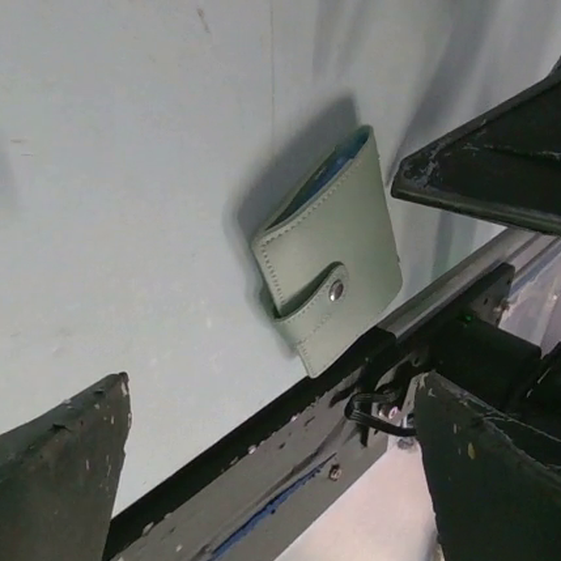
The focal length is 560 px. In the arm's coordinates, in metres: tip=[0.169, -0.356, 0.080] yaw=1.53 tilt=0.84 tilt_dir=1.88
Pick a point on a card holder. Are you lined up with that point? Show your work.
Card holder: pixel (323, 242)
Going straight down, the gripper lands at: (116, 287)
Error right in the image ≈ 0.093 m
Error up in the image ≈ -0.014 m (as if seen from straight overhead; perspective puts the point's pixel above the landing spot)
Image right, in the arm's axes = (cos(yaw), sin(yaw)) = (cos(1.53), sin(1.53)) = (0.041, 0.999)
Image up, in the arm's axes = (-sin(yaw), cos(yaw)) = (-0.999, 0.041)
Move = error right × image right + error up × image up = 0.093 × (0.041, 0.999) + (-0.014) × (-0.999, 0.041) = (0.018, 0.092) m
Goal = tip + move = (0.169, -0.356) + (0.018, 0.092) = (0.187, -0.264) m
Distance to move = √(0.018² + 0.092²) = 0.094 m
Lined up (within 0.02 m)? 0.094 ≥ 0.02, so no
